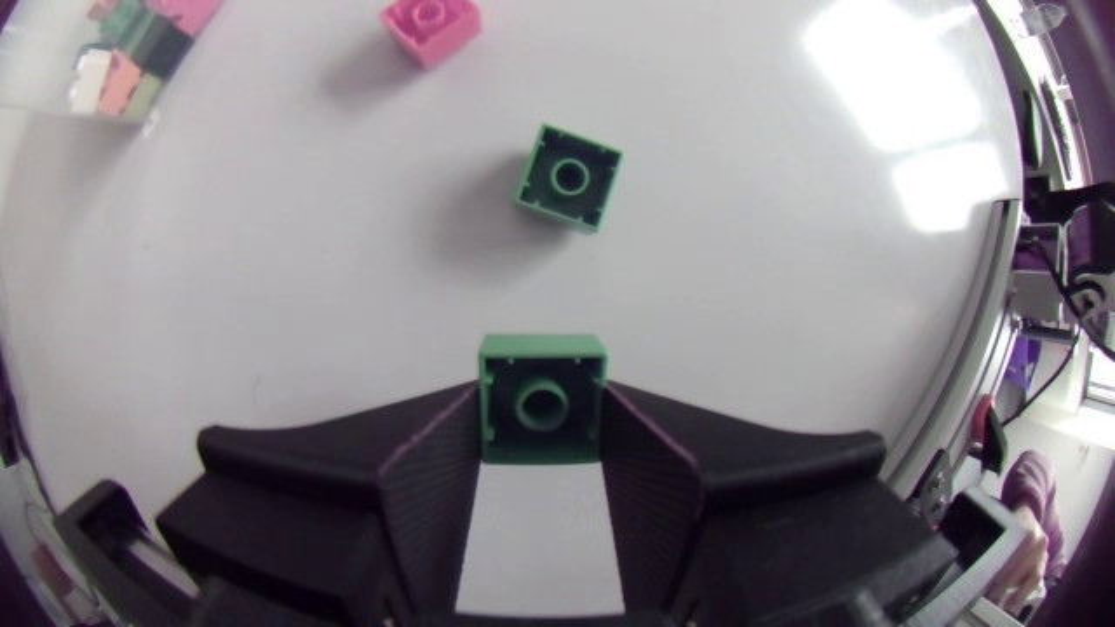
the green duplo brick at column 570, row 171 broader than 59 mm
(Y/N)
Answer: N
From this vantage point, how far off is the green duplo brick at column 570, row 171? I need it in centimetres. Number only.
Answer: 13.9
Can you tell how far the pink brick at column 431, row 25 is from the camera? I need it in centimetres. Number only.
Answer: 13.2
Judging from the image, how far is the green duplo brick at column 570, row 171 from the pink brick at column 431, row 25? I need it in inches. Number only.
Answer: 3.4
